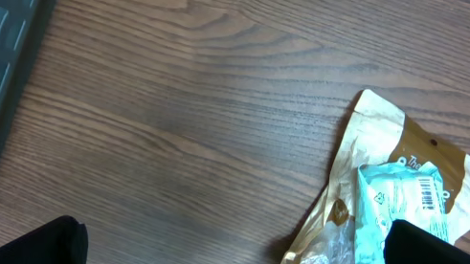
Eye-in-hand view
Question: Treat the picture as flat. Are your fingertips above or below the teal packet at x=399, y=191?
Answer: The fingertips appear below the teal packet at x=399, y=191 in the picture.

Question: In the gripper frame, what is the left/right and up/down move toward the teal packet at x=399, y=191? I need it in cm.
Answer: It's 13.1 centimetres to the right and 7.8 centimetres down.

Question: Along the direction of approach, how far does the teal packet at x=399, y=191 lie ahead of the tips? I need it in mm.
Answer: Something like 121 millimetres.

